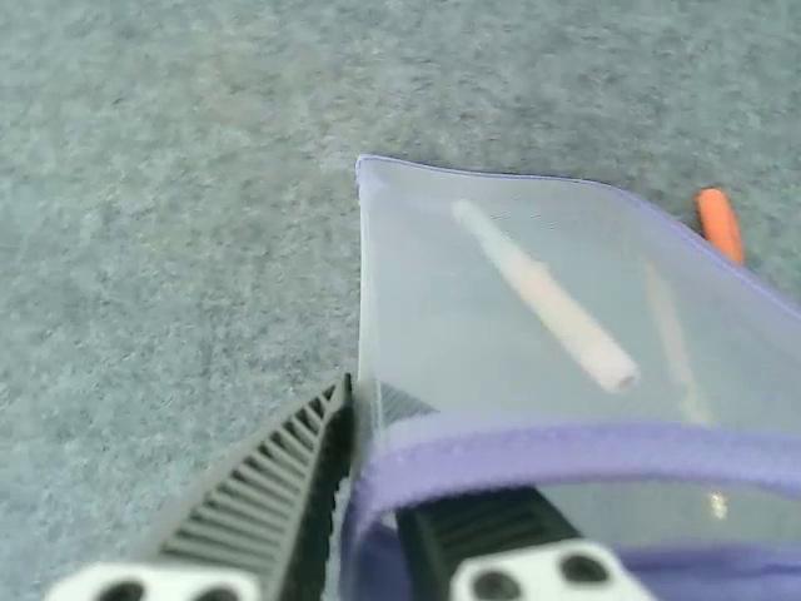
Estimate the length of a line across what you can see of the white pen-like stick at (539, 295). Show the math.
Actual size ≈ 1.8 cm
Edges: (528, 306), (555, 280)
Size in pixels = sqrt((555 - 528)^2 + (306 - 280)^2) = 37 px
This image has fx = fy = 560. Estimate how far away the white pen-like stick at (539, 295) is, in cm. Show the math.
Depth = focal length * actual size / size in pixels = 560 * 1.8 / 37 = 27.2 cm
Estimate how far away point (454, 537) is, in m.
0.083
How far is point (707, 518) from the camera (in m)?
0.247
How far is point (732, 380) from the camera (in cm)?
24.8
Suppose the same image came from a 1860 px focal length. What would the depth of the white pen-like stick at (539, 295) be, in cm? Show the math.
Depth = focal length * actual size / size in pixels = 1860 * 1.8 / 37 = 90.5 cm
